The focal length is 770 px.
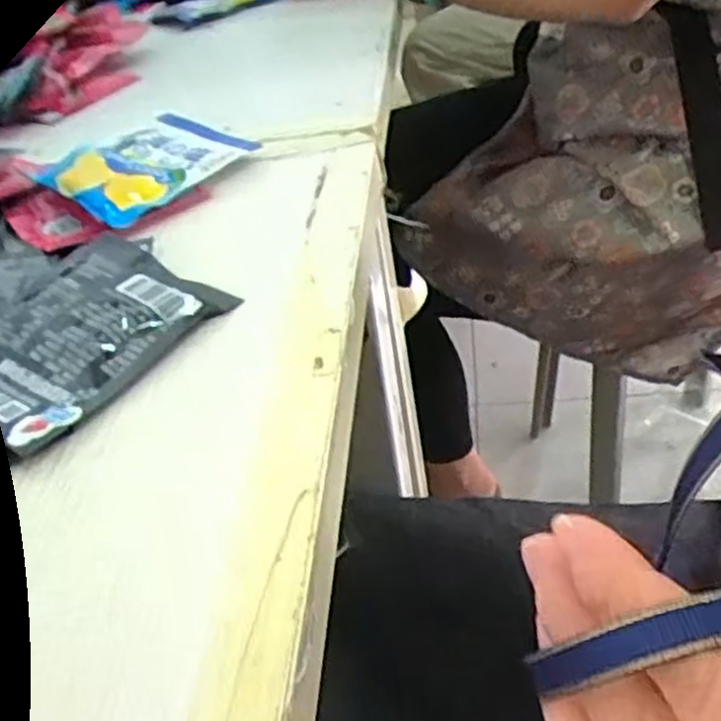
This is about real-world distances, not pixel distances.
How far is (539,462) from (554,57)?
64.5 centimetres

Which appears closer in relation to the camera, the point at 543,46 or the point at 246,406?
the point at 246,406

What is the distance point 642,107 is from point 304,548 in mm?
596

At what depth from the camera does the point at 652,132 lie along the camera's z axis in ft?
2.212

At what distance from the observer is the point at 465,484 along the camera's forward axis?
107.0cm

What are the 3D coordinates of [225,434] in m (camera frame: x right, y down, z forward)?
(-0.045, 0.025, 0.258)

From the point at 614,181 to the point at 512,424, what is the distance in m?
0.625

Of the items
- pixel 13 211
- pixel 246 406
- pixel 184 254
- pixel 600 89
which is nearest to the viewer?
pixel 246 406

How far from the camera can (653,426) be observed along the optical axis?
3.915 feet

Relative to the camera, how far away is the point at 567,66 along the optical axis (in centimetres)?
71.8

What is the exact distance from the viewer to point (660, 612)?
0.468ft

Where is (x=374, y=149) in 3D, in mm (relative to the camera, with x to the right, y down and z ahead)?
(8, -115, 420)

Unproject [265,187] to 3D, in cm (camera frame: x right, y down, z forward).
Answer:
(-5.0, -9.0, 40.2)

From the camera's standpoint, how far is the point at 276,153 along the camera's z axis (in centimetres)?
42.5

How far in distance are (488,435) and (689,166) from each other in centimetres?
65.4

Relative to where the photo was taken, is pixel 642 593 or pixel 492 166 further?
pixel 492 166

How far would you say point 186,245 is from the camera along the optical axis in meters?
0.356

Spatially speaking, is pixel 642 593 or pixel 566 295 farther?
pixel 566 295

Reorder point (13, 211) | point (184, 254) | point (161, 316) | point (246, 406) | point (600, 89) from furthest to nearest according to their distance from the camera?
point (600, 89) > point (13, 211) > point (184, 254) > point (161, 316) > point (246, 406)

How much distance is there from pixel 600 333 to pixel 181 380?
0.589 meters

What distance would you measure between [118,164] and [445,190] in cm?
41.8

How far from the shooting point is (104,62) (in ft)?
1.989

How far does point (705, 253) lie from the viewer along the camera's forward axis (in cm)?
68.5
